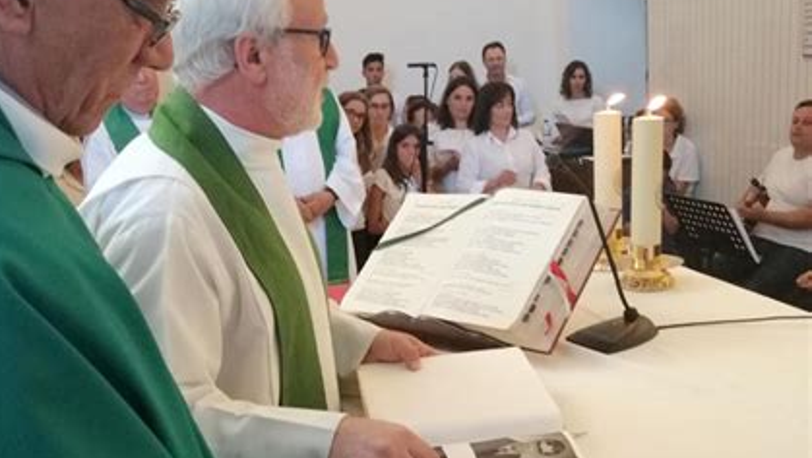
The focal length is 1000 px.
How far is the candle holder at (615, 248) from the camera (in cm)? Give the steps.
Opposite edges: (618, 226), (601, 271)
Physical size ≈ 10.4 cm
Size in the image = √((618 − 601)² + (271 − 226)²) = 48 px
Distance from the camera = focal length × physical size ÷ size in the image = 1000 × 10.4 ÷ 48 = 216.7 cm
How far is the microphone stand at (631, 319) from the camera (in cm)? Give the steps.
Opposite edges: (575, 176), (645, 342)
Physical size ≈ 28.3 cm
Size in the image = √((645 − 575)² + (342 − 176)²) = 180 px
Distance from the camera = focal length × physical size ÷ size in the image = 1000 × 28.3 ÷ 180 = 157.2 cm
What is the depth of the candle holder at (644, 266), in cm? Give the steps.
Opposite edges: (621, 266), (673, 266)
Physical size ≈ 9.9 cm
Size in the image = 673 − 621 = 52 px
Distance from the camera = focal length × physical size ÷ size in the image = 1000 × 9.9 ÷ 52 = 190.4 cm
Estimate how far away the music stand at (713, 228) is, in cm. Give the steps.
Opposite edges: (668, 196), (758, 261)
Physical size ≈ 38.4 cm
Size in the image = √((758 − 668)² + (261 − 196)²) = 111 px
Distance from the camera = focal length × physical size ÷ size in the image = 1000 × 38.4 ÷ 111 = 345.9 cm
